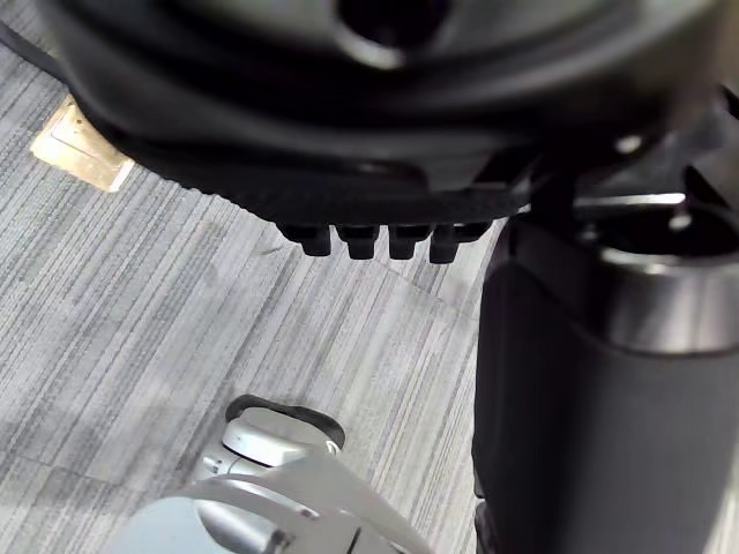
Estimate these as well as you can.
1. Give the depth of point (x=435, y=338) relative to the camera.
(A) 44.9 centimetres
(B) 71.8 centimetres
(B) 71.8 centimetres
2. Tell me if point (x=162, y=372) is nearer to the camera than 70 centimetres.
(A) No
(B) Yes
(B) Yes
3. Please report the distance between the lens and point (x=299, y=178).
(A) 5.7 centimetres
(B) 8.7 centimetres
(A) 5.7 centimetres
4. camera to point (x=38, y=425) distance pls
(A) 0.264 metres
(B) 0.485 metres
(B) 0.485 metres
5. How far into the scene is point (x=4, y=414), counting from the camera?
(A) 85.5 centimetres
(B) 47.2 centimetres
(B) 47.2 centimetres
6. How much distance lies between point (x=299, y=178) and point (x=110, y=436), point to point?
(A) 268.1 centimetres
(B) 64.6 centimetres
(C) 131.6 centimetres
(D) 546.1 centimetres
(B) 64.6 centimetres
